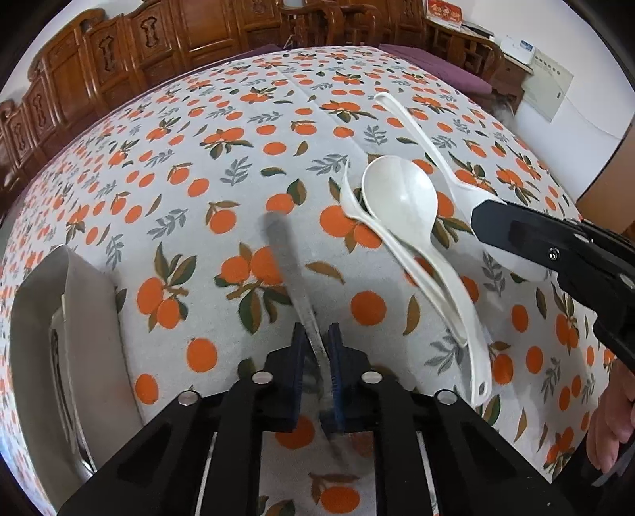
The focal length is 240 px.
Of the metal fork at pixel <287, 265> and the spot at pixel <351, 395>, the one with the larger depth is the metal fork at pixel <287, 265>.
Of the spot at pixel <508, 223> and the spot at pixel <251, 240>, the more distant from the viewpoint is the spot at pixel <251, 240>.
The spot at pixel <303, 218> is at a depth of 16.5 centimeters.
From the look of it, the spot at pixel <214, 99> is 26.6 centimeters from the camera.
The z-distance from the camera to the spot at pixel <414, 245> is 14.6 centimeters.
The spot at pixel <511, 349> appears at a camera distance of 12.1 centimeters.
